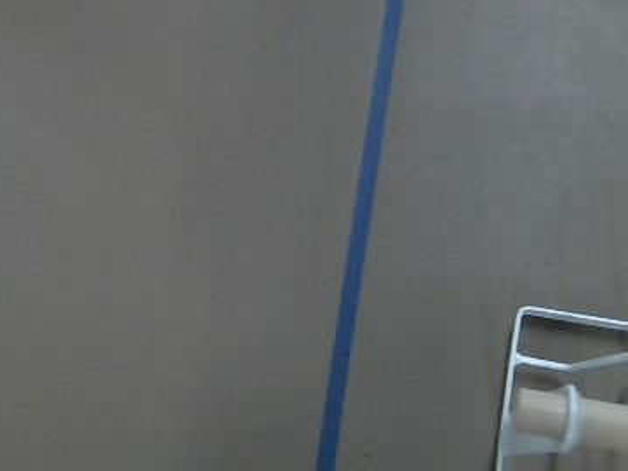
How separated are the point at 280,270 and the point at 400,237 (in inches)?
2.74

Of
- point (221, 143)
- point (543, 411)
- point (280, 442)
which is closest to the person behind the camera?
point (543, 411)

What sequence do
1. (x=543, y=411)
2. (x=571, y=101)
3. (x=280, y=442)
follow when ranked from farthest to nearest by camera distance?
(x=571, y=101) > (x=280, y=442) > (x=543, y=411)

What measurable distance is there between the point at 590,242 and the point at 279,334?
0.172 meters

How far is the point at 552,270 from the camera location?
430mm

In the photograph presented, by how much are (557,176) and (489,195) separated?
0.037 metres

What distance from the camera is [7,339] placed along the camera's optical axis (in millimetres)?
471

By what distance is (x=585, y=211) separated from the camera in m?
0.437

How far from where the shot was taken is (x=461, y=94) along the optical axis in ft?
1.542

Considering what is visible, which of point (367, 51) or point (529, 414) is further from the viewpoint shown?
point (367, 51)

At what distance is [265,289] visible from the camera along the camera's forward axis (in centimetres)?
45.4

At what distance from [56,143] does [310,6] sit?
0.181 m

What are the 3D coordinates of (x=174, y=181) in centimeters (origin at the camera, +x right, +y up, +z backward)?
(-8.4, 3.3, -48.4)

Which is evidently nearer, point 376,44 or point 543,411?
point 543,411

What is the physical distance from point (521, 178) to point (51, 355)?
11.28 inches

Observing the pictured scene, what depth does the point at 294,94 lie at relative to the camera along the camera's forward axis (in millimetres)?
488

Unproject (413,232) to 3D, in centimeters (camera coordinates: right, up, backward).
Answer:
(5.5, 0.2, -44.9)

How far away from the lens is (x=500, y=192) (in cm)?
44.8

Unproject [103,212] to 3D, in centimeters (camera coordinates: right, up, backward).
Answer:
(-12.9, 1.4, -48.6)

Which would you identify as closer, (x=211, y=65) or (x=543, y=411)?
(x=543, y=411)

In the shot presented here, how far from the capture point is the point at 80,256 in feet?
1.573

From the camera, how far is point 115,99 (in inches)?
20.05
